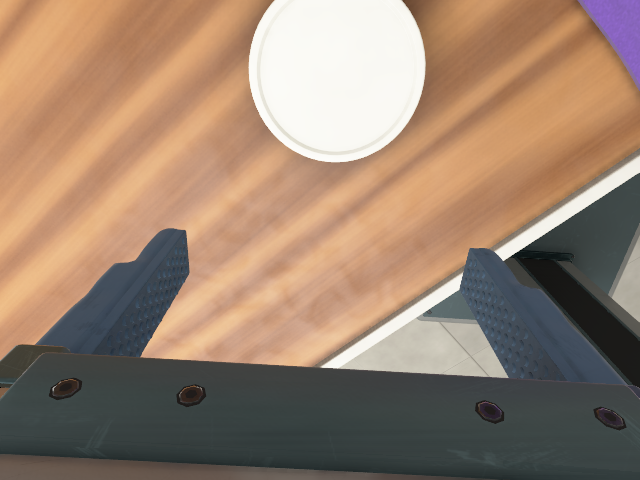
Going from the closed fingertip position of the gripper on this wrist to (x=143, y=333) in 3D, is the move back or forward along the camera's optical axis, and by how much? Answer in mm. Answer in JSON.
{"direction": "back", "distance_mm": 41}

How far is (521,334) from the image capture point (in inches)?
4.58

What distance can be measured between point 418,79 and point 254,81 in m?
0.10

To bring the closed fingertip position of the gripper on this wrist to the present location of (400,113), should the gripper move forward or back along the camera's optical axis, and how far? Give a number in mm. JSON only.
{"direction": "forward", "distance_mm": 91}

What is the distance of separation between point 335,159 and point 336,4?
0.290ft

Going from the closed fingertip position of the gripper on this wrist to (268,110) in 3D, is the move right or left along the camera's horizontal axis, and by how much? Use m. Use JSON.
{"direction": "left", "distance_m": 0.035}

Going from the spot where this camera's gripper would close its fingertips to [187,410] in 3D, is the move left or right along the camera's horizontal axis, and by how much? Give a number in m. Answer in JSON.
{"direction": "left", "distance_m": 0.024}

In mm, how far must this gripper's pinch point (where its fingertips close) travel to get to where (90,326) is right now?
88

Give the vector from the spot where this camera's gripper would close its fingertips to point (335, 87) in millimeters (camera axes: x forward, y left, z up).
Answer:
(85, -7, 102)

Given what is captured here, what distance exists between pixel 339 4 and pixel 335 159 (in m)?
0.09

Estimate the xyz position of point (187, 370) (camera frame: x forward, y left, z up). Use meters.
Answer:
(0.073, 0.024, -0.023)

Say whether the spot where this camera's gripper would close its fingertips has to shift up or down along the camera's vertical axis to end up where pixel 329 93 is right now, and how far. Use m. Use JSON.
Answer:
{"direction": "up", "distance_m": 0.098}

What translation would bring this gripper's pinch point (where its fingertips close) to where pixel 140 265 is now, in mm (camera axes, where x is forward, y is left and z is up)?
(-35, 60, 0)

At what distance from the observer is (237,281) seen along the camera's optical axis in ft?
1.16

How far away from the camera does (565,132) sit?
0.30 metres

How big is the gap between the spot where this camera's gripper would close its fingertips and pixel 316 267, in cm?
18.3

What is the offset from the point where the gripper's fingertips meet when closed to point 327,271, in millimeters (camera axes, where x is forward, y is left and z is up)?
(184, -4, -19)

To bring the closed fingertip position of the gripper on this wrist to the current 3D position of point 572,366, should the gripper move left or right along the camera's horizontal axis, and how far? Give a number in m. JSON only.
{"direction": "right", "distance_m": 0.059}

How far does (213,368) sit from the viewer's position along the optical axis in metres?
0.07

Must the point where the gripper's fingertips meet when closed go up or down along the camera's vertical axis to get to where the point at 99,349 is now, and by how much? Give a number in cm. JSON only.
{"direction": "down", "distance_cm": 1.8}
